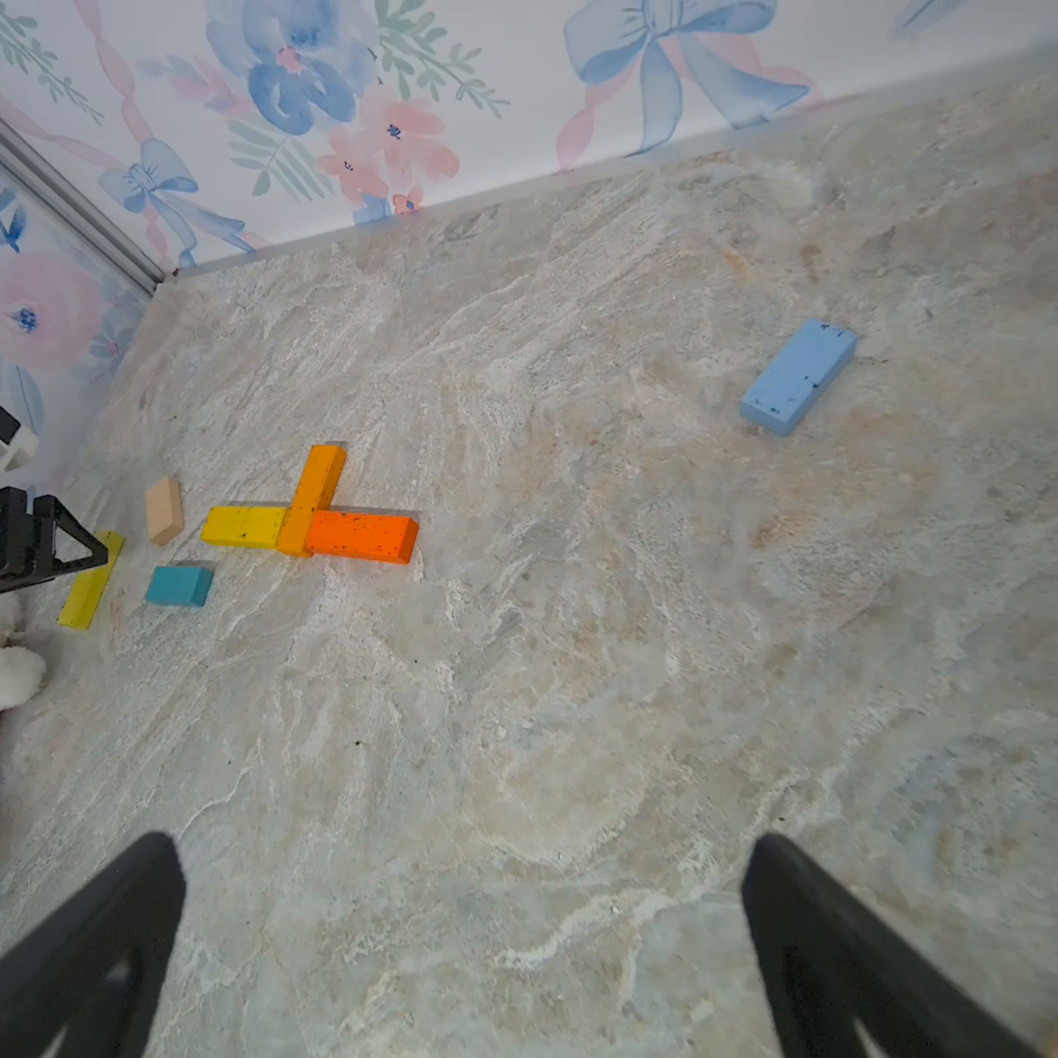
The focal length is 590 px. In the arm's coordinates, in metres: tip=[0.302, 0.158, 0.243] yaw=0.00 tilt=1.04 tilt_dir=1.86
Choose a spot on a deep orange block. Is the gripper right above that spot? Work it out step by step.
Deep orange block: at (378, 538)
Spot straight below the gripper: (681, 880)
Error right in the image ~ -0.172 m
Error up in the image ~ 0.197 m
Image right, in the arm's axes = (cos(yaw), sin(yaw)) = (cos(0.00), sin(0.00)) = (1.000, 0.000)
Image up, in the arm's axes = (-sin(yaw), cos(yaw)) = (0.000, 1.000)
Move = error right * image right + error up * image up = -0.172 * (1.000, 0.000) + 0.197 * (0.000, 1.000) = (-0.172, 0.197) m
Goal = tip + move = (0.302, 0.158) + (-0.172, 0.197) = (0.130, 0.355) m
Distance to move = sqrt((-0.172)**2 + 0.197**2) = 0.262 m
Lined up (within 0.02 m)? 0.262 >= 0.02, so no
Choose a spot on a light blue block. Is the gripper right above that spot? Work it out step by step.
Light blue block: at (814, 358)
Spot straight below the gripper: (681, 880)
Error right in the image ~ 0.114 m
Error up in the image ~ 0.242 m
Image right, in the arm's axes = (cos(yaw), sin(yaw)) = (cos(0.00), sin(0.00)) = (1.000, 0.000)
Image up, in the arm's axes = (-sin(yaw), cos(yaw)) = (0.000, 1.000)
Move = error right * image right + error up * image up = 0.114 * (1.000, 0.000) + 0.242 * (0.000, 1.000) = (0.114, 0.242) m
Goal = tip + move = (0.302, 0.158) + (0.114, 0.242) = (0.416, 0.400) m
Distance to move = sqrt(0.114**2 + 0.242**2) = 0.268 m
Lined up (within 0.02 m)? 0.268 >= 0.02, so no
